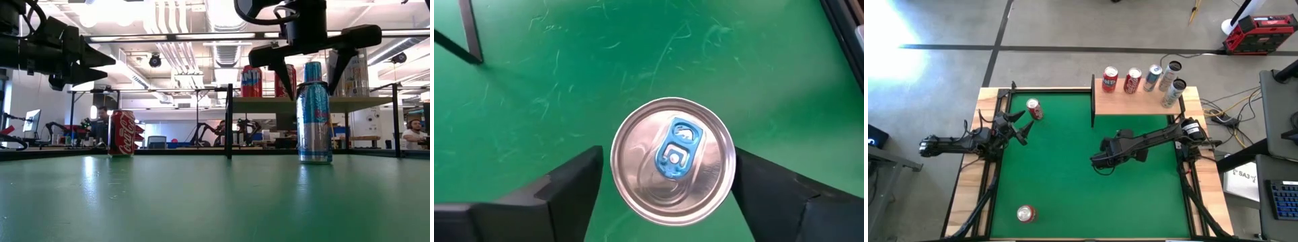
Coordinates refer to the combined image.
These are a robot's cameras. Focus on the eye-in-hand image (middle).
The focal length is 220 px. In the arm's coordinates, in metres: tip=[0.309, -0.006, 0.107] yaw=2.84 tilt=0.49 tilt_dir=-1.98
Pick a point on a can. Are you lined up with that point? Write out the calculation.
Can: pixel (673, 160)
Spot straight below the gripper: (670, 159)
Error right in the picture: about -0.001 m
Error up in the picture: about 0.000 m
Picture right, in the arm's axes = (cos(yaw), sin(yaw)) = (cos(2.84), sin(2.84)) = (-0.955, 0.297)
Picture up, in the arm's axes = (-sin(yaw), cos(yaw)) = (-0.297, -0.955)
Move = error right * picture right + error up * picture up = -0.001 * (-0.955, 0.297) + 0.000 * (-0.297, -0.955) = (0.001, 0.000) m
Target = tip + move = (0.309, -0.006) + (0.001, 0.000) = (0.310, -0.006) m
Distance to move = sqrt(0.001^2 + 0.000^2) = 0.001 m
Lined up (within 0.02 m)? 0.001 < 0.02, so yes
